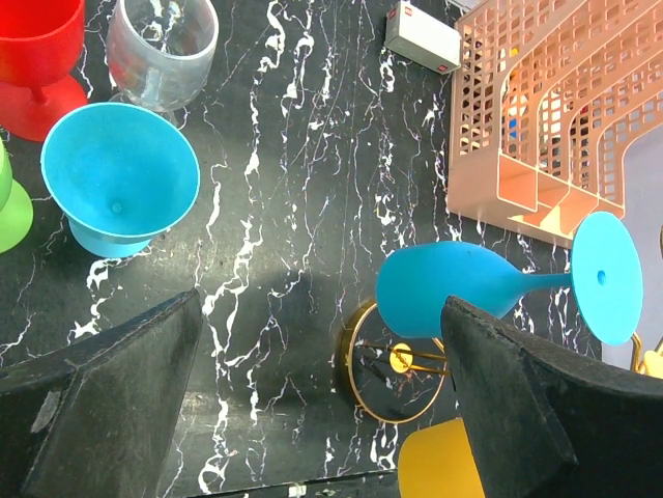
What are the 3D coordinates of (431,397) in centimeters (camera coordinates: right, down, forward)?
(13.8, 18.8, 52.1)

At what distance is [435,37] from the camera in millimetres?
573

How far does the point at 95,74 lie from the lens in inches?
15.08

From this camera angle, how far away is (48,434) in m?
0.068

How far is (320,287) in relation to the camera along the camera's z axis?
0.479 metres

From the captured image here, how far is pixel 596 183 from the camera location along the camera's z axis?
0.647 meters

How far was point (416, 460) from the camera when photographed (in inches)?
10.60

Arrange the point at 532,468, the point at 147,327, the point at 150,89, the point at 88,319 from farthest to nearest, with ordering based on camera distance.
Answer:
the point at 88,319 > the point at 150,89 > the point at 147,327 > the point at 532,468

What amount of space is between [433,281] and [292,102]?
300mm

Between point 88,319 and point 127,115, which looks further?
point 88,319

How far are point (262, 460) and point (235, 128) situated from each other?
1.171ft

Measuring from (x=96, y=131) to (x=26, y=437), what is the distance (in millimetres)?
235

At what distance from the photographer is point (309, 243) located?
1.566ft

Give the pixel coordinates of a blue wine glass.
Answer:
(456, 291)

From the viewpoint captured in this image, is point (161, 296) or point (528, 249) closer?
point (161, 296)

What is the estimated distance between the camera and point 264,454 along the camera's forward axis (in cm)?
42.6

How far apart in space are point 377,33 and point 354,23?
3.8 centimetres

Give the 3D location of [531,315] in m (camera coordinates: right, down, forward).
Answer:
(0.343, 0.106, 0.667)
